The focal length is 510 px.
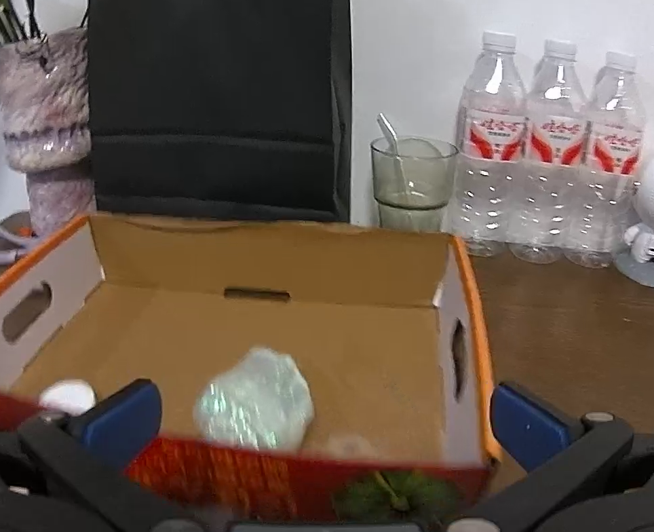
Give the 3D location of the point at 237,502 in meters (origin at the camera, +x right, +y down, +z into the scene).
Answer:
(-0.043, 0.114, 0.222)

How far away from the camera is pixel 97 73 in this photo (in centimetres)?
42.4

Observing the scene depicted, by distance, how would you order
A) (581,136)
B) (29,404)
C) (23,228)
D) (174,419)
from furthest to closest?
(23,228) → (581,136) → (174,419) → (29,404)

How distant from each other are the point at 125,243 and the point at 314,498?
30.4cm

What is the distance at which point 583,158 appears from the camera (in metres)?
0.44

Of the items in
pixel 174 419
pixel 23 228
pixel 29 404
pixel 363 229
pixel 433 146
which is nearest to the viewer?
pixel 29 404

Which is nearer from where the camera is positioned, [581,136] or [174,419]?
[174,419]

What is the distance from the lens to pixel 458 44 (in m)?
0.46

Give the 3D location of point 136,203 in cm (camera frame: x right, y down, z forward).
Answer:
(-19.0, -6.3, 47.6)

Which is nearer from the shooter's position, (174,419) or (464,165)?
(174,419)

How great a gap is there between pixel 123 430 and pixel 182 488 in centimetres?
14.0

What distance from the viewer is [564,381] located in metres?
0.33

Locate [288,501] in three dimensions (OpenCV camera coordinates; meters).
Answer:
(-0.018, 0.108, 0.214)

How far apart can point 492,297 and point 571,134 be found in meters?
0.17

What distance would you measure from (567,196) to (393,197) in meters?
0.18

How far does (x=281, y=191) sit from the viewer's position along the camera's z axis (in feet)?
1.45

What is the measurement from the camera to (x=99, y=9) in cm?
39.7

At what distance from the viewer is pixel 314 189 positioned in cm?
43.1

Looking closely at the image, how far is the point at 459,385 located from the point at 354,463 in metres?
0.11

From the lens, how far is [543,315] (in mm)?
409

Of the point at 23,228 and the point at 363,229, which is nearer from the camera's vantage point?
the point at 363,229

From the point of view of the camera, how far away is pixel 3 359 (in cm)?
30.6

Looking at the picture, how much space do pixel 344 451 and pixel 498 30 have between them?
410mm
